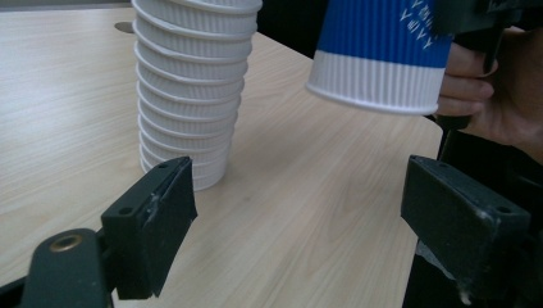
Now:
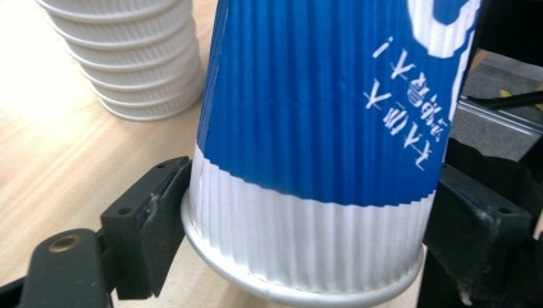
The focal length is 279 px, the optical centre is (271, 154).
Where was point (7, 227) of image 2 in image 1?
hidden
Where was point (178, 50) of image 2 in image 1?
[219, 144]
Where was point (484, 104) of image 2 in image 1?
hidden
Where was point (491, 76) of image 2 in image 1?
hidden
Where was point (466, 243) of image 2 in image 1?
on the gripper
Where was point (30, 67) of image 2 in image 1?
[92, 129]
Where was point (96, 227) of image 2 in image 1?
hidden
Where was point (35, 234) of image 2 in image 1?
hidden
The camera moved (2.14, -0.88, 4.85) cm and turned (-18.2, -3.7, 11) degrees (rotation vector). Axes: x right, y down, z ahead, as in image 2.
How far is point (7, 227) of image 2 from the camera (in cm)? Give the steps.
Same point in image 1: hidden, so can't triangulate
Depth by eye ≈ 15.1 cm
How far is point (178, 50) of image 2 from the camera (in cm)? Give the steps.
Same point in image 1: (219, 144)
Lens distortion: small
Without the rotation = (219, 144) rotated by (18.2, 3.7, -11) degrees = (225, 61)
Shift in x = 225 − 178 = 47 px
Pixels from centre = 225 − 271 = -46 px
Depth = (focal length × move right − pixels from centre × move ahead) / shift = (279 × 2.14 − (-46) × 4.85) / 47 = (597.06 − (-223.1)) / 47 = 820.16 / 47 = 17.5 cm
